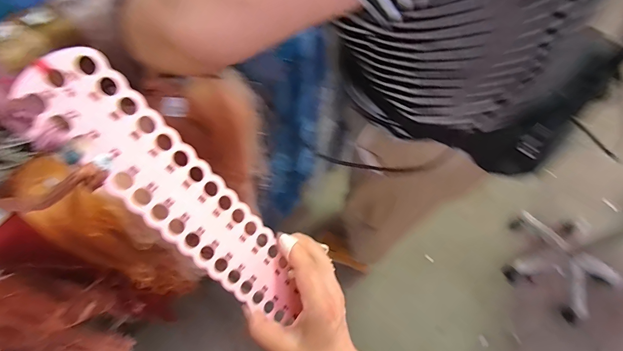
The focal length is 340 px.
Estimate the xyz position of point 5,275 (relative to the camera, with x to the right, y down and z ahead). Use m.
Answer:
(-0.306, 0.099, 0.326)

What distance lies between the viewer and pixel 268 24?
29.9 centimetres

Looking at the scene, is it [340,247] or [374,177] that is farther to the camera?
[340,247]

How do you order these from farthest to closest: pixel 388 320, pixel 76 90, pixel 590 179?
pixel 590 179 > pixel 388 320 > pixel 76 90

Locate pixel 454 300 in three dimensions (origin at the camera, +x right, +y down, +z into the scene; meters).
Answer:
(0.582, 0.512, 1.413)

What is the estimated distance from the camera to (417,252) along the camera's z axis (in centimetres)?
181.5

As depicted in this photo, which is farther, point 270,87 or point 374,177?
point 374,177

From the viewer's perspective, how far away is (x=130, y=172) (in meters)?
0.224

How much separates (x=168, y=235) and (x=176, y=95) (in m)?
0.250

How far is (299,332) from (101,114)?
21.1cm

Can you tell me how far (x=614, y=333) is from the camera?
1360 mm

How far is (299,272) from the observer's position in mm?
270

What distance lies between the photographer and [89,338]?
611mm

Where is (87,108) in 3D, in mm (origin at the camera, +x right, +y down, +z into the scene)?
(-139, -42, 210)

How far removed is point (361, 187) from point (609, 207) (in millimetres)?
1516

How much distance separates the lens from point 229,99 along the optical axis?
0.471 m

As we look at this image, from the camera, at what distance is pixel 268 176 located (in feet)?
2.265

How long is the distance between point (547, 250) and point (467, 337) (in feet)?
1.587

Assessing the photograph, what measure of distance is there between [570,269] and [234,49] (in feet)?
4.975

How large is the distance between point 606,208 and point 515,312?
2.304 feet

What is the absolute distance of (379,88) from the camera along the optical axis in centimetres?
51.9

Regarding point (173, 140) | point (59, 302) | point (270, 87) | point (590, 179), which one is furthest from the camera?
point (590, 179)

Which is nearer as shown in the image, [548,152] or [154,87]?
[154,87]
